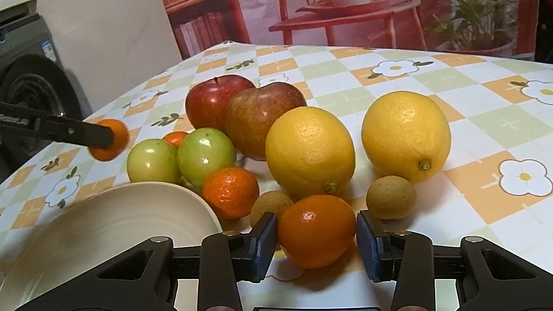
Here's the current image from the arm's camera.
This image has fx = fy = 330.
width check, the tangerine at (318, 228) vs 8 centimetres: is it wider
No.
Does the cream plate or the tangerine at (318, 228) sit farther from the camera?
cream plate
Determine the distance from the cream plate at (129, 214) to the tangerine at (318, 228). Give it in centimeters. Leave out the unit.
16.7
